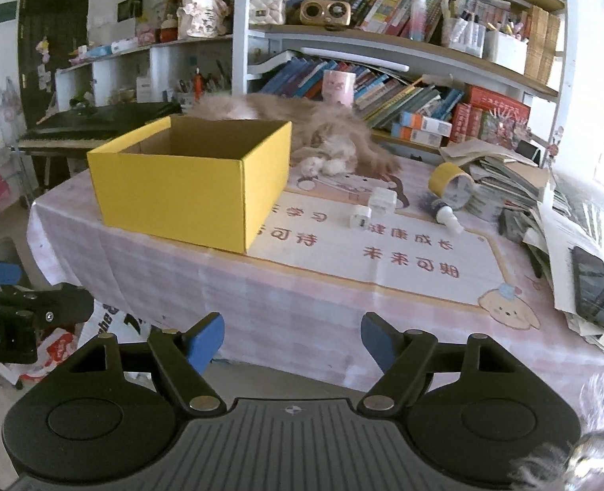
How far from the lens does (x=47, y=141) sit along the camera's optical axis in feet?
2.614

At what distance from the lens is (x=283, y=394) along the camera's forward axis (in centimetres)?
91.8

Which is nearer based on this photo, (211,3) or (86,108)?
(211,3)

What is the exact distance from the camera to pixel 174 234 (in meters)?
0.353

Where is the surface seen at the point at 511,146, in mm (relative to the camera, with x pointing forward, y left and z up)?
(661, -608, 284)

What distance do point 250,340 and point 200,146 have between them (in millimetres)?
352

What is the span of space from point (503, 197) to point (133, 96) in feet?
4.565

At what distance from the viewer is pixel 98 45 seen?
3.407 ft

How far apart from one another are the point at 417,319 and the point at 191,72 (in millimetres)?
1235

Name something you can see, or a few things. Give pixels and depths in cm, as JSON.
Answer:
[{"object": "bookshelf", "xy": [381, 40], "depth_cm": 62.9}]

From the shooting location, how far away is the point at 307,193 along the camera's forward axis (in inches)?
19.79

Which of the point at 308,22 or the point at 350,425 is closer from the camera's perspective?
the point at 350,425

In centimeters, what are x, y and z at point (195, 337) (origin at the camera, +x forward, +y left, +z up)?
(9.9, 3.8, -3.3)

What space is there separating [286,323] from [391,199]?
0.841 ft

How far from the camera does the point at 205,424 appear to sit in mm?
48

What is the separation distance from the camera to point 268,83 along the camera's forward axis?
83.6 centimetres

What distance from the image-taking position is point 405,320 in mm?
290

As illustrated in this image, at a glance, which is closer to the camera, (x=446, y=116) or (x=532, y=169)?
(x=532, y=169)
